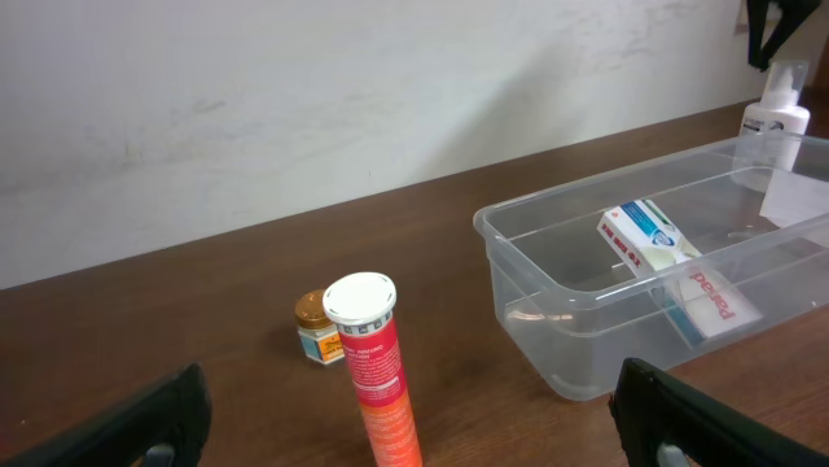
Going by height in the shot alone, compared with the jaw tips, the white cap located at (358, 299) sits higher.
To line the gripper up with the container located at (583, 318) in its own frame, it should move 0.099 metres to the right and 0.080 metres down.
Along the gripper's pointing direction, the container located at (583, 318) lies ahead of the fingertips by 0.128 metres.
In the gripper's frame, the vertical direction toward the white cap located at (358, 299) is down.
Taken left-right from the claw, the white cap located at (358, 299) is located 0.024 metres to the left.
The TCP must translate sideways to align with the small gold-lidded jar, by 0.076 metres to the left.
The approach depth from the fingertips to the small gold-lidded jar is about 0.193 metres.
